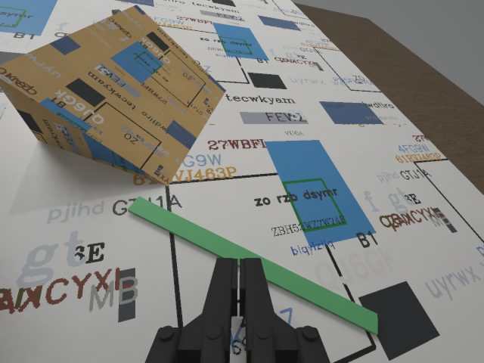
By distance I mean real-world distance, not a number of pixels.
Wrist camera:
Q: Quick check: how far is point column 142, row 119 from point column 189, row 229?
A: ~9 cm.
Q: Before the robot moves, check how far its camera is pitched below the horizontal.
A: ~52°.
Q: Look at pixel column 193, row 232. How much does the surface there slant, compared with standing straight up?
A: ~90°.
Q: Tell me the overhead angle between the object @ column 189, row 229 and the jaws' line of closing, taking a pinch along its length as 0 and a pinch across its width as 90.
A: ~22°.
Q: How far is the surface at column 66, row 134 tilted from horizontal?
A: ~90°.
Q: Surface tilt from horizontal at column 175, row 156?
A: ~28°.
